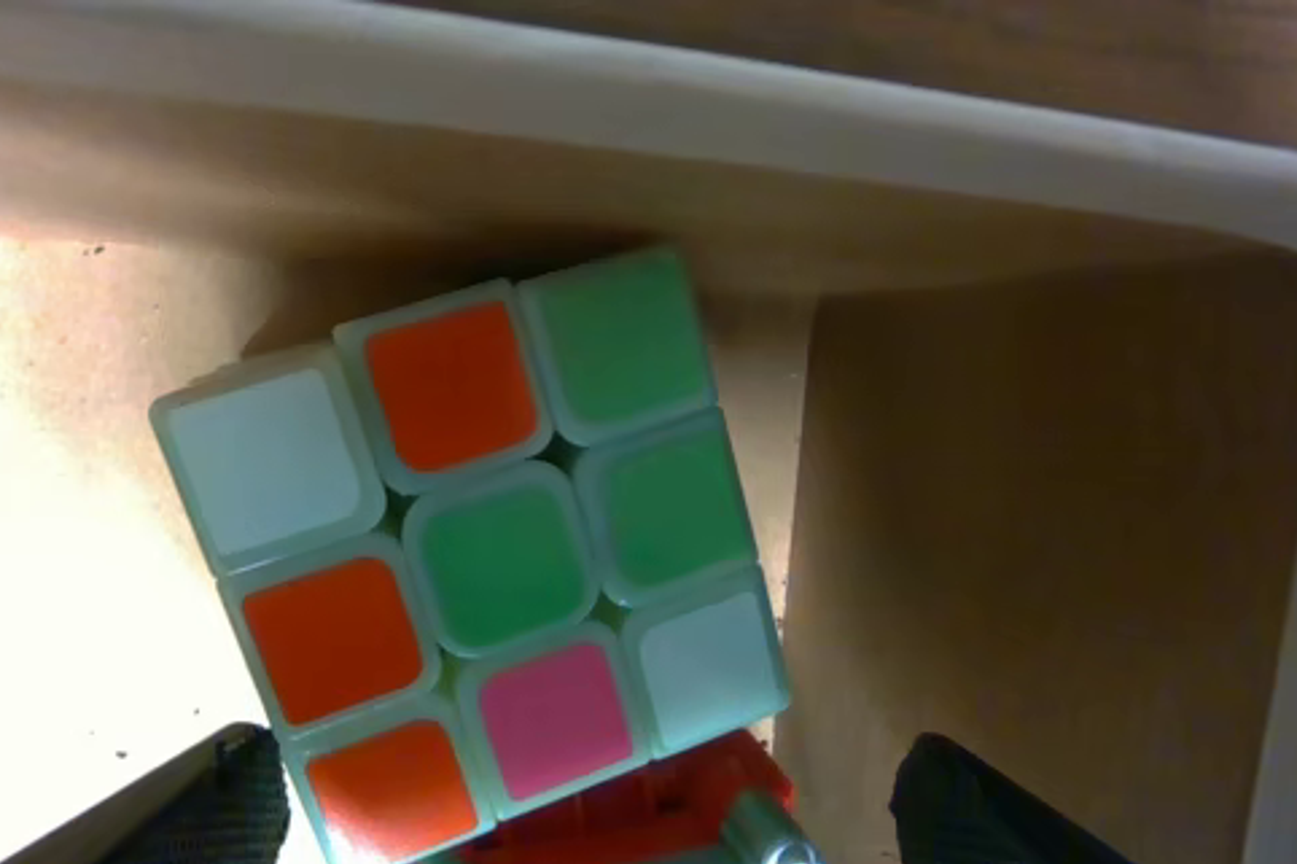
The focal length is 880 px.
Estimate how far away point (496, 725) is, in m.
0.094
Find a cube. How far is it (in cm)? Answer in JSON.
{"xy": [262, 442], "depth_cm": 8.5}
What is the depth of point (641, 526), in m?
0.095
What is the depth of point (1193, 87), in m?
0.170
